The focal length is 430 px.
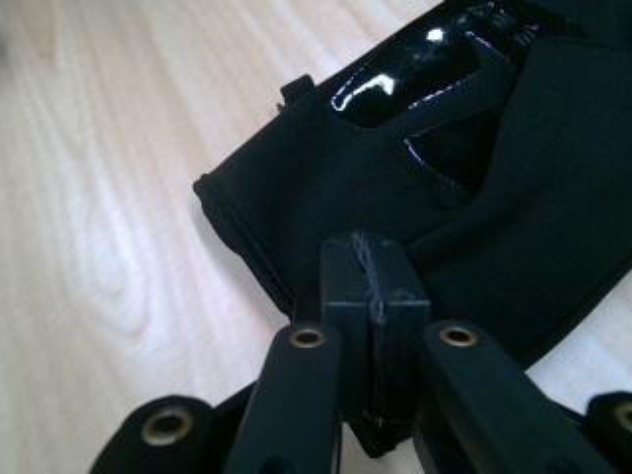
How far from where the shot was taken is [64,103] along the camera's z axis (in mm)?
154

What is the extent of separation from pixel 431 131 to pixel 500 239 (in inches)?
1.52

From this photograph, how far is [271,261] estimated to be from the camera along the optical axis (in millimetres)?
101

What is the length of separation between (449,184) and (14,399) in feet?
0.41

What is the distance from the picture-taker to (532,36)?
0.14 metres

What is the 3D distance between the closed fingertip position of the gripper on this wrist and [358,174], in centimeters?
2.3

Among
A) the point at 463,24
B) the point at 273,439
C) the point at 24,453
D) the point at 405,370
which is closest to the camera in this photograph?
the point at 273,439

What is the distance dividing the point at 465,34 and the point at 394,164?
6.0cm

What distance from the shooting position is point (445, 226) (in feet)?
0.33

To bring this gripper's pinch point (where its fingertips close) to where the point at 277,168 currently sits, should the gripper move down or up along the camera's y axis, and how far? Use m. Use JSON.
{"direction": "up", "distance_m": 0.025}

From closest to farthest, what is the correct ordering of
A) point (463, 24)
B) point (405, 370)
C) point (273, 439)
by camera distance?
point (273, 439) → point (405, 370) → point (463, 24)

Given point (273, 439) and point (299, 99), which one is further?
point (299, 99)

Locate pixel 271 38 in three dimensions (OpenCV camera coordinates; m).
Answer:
(-0.016, -0.073, 0.158)

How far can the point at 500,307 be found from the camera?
3.63 inches

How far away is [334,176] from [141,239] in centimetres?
6.1

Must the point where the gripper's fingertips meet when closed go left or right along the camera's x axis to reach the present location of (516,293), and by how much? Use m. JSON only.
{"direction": "right", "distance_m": 0.034}

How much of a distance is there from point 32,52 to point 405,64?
0.14 metres

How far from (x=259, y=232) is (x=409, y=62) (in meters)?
0.07

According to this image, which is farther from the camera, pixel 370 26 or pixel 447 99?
pixel 370 26

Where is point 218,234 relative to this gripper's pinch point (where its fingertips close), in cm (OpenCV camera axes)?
(-3.7, -0.7, 0.6)

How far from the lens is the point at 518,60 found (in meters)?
0.13

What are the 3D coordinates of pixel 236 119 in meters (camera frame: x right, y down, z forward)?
(-0.027, -0.039, 0.144)

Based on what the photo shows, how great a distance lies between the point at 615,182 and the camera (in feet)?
0.33

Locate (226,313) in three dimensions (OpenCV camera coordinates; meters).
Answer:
(-0.024, 0.021, 0.117)

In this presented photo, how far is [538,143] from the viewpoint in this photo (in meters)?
0.11

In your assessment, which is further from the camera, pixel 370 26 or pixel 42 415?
pixel 370 26

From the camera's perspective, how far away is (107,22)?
17.0cm
